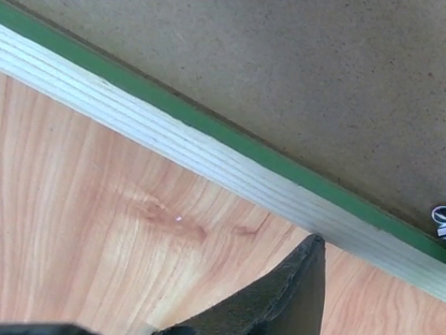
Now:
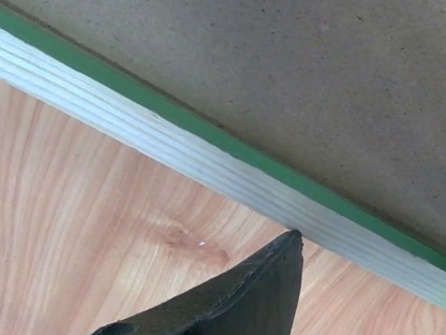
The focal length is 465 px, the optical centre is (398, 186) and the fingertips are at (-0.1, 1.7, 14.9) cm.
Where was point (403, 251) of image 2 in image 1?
[368, 225]
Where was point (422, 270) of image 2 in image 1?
[390, 245]
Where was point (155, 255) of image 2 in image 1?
[137, 230]
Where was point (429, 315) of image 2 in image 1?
[410, 295]
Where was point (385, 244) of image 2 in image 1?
[349, 217]
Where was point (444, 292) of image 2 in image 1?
[414, 269]
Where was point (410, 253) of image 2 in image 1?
[374, 227]
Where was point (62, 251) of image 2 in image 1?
[50, 226]
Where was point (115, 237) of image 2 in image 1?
[96, 212]
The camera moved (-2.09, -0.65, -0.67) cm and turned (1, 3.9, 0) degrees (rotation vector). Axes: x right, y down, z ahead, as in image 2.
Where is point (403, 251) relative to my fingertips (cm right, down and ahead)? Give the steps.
In image 1: (368, 225)
Lens distortion: small
Without the rotation = (368, 225) rotated by (-1, -3.9, 0) degrees = (336, 233)
Parallax in x = 336 - 403 = -67 px
Pixels from centre = 336 - 398 = -62 px
Depth = (focal length · move right - pixels from centre · move ahead) / parallax = (465 · (-2.09) - (-62) · (-0.67)) / (-67) = (-971.85 - 41.54) / (-67) = -1013.39 / (-67) = 15.1 cm
Right of the camera = (x - centre x) · depth / focal length = (403 - 398) · 15.1 / 465 = 0.2 cm
Down from the camera = (y - centre y) · depth / focal length = (251 - 186) · 15.1 / 465 = 2.1 cm
From the fingertips = (right, down, depth) - fingertips = (0.2, 2.1, 15.1) - (-0.1, 1.7, 14.9) = (0.3, 0.4, 0.2) cm
Between the fingers? yes
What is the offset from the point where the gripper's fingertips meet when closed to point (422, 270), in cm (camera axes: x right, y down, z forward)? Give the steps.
In image 1: (390, 245)
Lens distortion: small
Without the rotation = (390, 245) rotated by (-1, -3.9, 0) degrees = (358, 253)
Parallax in x = 358 - 422 = -64 px
Pixels from centre = 358 - 398 = -40 px
Depth = (focal length · move right - pixels from centre · move ahead) / parallax = (465 · (-2.09) - (-40) · (-0.67)) / (-64) = (-971.85 - 26.8) / (-64) = -998.65 / (-64) = 15.6 cm
Right of the camera = (x - centre x) · depth / focal length = (422 - 398) · 15.6 / 465 = 0.8 cm
Down from the camera = (y - centre y) · depth / focal length = (270 - 186) · 15.6 / 465 = 2.8 cm
From the fingertips = (right, down, depth) - fingertips = (0.8, 2.8, 15.6) - (-0.1, 1.7, 14.9) = (0.9, 1.1, 0.7) cm
Between the fingers? maybe
